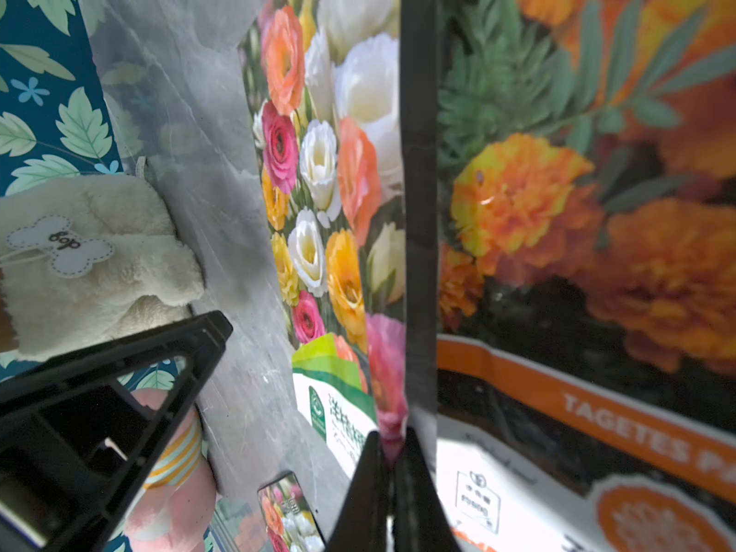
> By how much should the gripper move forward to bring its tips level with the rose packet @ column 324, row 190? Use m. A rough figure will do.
0.05 m ahead.
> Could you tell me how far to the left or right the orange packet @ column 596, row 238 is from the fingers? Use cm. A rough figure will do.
Best guess: 4 cm right.
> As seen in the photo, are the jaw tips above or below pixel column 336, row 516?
The jaw tips appear above pixel column 336, row 516 in the photo.
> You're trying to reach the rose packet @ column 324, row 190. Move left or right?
My answer: left.
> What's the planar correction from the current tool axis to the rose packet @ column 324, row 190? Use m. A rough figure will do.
You'd move 0.02 m left and 0.06 m up.
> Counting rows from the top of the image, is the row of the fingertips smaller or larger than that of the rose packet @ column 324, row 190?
The row number is larger for the fingertips.
